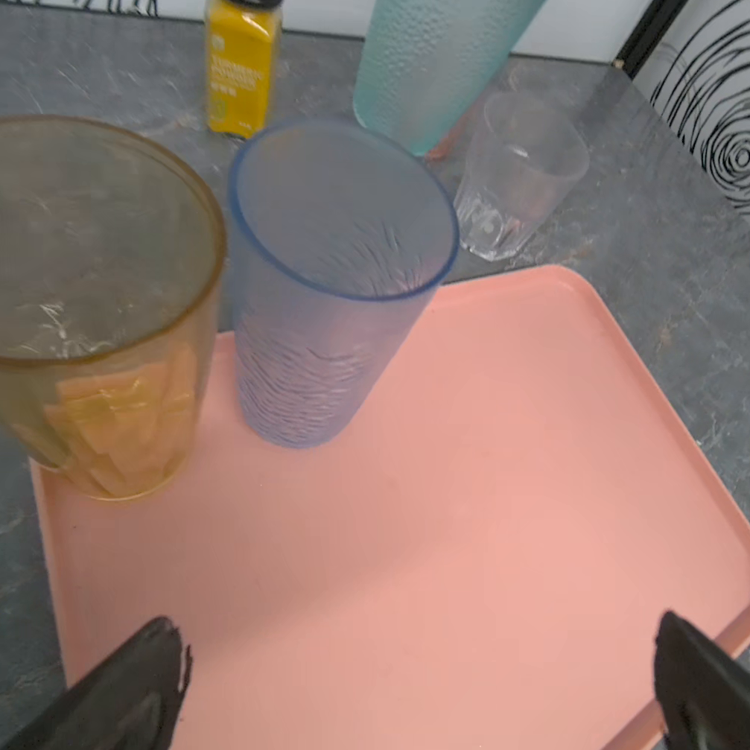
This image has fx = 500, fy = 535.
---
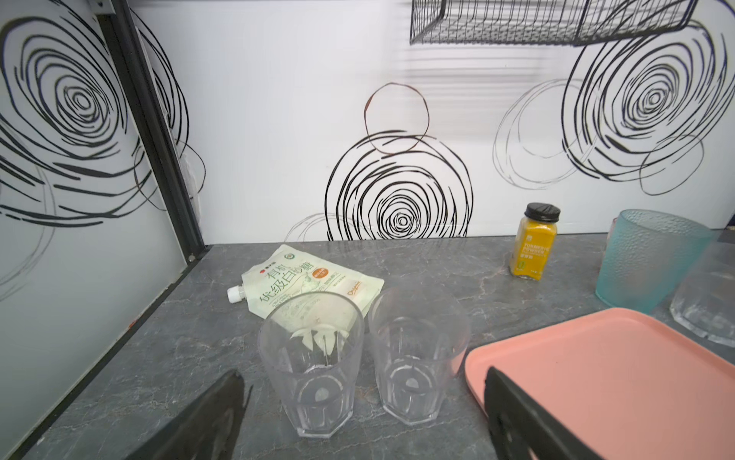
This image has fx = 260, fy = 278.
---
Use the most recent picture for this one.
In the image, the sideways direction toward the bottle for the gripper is right.
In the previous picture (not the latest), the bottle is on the left.
